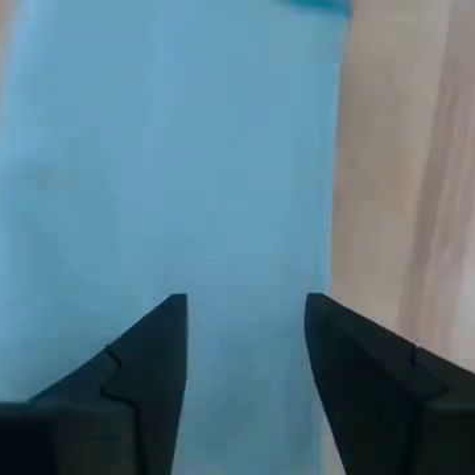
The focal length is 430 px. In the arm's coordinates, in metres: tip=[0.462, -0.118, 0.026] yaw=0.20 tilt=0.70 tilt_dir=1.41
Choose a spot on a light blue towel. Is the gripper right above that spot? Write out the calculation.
Light blue towel: pixel (162, 136)
Going straight down, the gripper lands at: (213, 327)
Gap right in the picture ≈ -0.019 m
Gap up in the picture ≈ 0.066 m
Picture right, in the arm's axes = (cos(yaw), sin(yaw)) = (cos(0.20), sin(0.20)) = (0.980, 0.199)
Picture up, in the arm's axes = (-sin(yaw), cos(yaw)) = (-0.199, 0.980)
Move = gap right · picture right + gap up · picture up = -0.019 · (0.980, 0.199) + 0.066 · (-0.199, 0.980) = (-0.032, 0.061) m
New position = tip + move = (0.462, -0.118) + (-0.032, 0.061) = (0.430, -0.057) m
Length of the move = √((-0.032)² + 0.061²) = 0.069 m
Lined up (within 0.02 m)? 0.069 ≥ 0.02, so no
